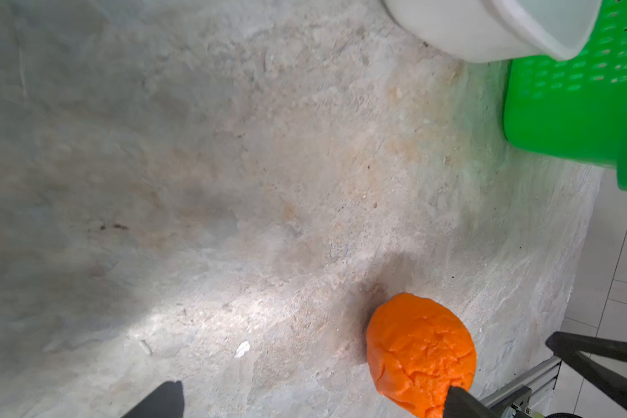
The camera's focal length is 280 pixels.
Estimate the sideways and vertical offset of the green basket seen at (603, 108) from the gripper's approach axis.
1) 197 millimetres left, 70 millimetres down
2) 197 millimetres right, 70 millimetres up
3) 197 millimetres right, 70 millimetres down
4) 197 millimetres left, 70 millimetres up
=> 2)
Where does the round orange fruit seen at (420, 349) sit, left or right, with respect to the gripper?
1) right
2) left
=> 1)
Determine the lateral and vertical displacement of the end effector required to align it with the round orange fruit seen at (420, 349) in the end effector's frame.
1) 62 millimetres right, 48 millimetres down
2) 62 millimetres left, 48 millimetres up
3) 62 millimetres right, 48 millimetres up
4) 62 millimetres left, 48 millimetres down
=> 1)
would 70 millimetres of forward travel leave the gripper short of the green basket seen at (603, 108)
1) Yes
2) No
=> 1)
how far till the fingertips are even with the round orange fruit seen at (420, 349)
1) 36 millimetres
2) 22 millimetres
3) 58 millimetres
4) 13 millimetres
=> 3)
